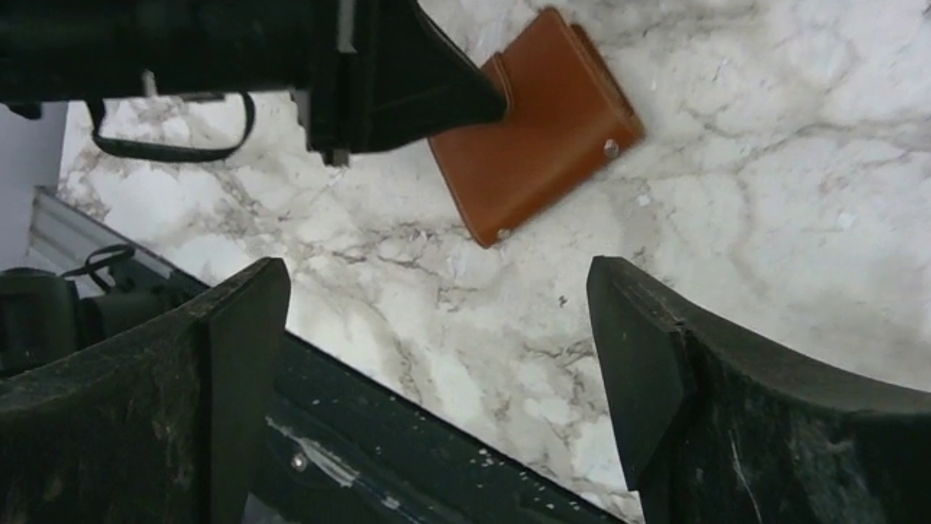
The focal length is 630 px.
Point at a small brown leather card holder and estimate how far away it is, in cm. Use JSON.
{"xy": [516, 162], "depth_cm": 31.3}
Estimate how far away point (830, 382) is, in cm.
7.3
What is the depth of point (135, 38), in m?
0.212
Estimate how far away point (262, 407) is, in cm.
12.4
